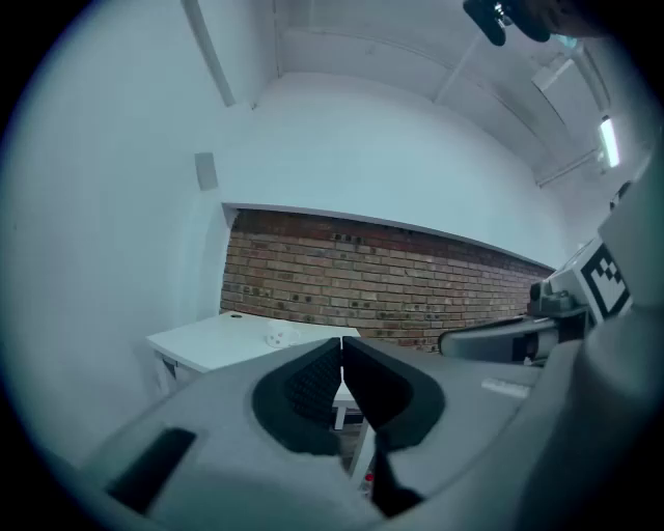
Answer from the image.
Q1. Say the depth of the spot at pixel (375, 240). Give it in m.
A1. 1.008 m

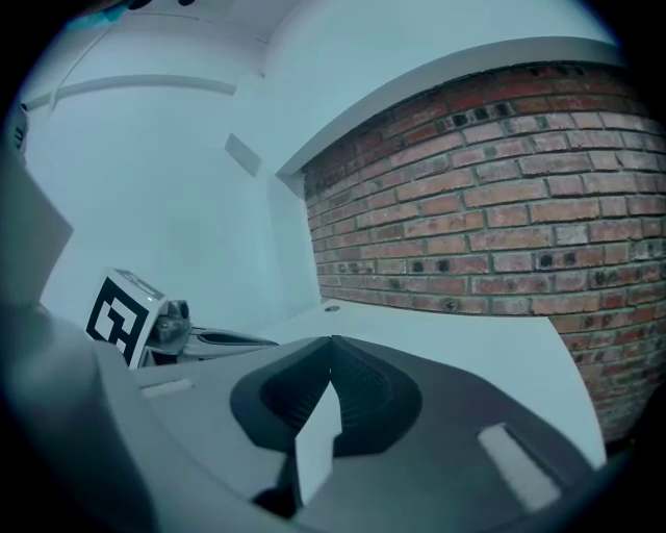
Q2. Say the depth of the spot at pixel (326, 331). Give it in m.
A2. 0.466 m

